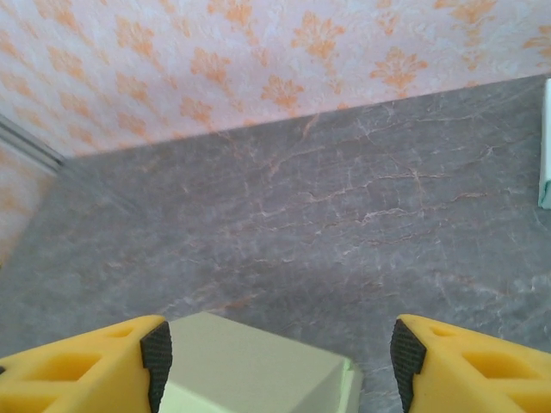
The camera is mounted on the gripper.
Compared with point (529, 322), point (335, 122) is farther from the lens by 17.8 centimeters.
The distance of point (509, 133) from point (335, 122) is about 18.2 centimeters.
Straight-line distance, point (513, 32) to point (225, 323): 37.0 centimeters.
